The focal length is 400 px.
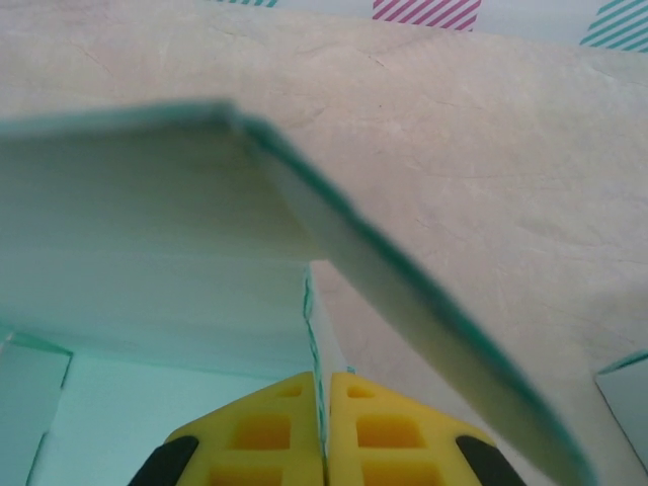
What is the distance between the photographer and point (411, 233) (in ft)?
0.788

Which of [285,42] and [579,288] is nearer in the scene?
[579,288]

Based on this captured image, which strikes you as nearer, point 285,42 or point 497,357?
point 497,357

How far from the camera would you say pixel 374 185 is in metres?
0.258

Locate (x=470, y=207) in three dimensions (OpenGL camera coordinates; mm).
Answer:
(94, 23, -247)

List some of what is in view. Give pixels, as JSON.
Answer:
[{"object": "paper box", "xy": [151, 233]}]

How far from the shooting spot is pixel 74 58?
0.337 metres

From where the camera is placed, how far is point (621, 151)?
263mm

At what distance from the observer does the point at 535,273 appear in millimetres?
224

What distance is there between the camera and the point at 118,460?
184mm

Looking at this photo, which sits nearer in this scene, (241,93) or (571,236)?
(571,236)

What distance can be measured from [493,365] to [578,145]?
0.169 metres

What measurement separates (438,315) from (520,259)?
0.061 metres

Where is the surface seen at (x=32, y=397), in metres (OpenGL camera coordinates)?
(-0.138, -0.073, -0.189)

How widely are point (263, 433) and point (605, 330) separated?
210mm

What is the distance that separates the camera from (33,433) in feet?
0.608

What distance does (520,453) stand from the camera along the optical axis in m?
0.181

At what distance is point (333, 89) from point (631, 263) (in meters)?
0.226
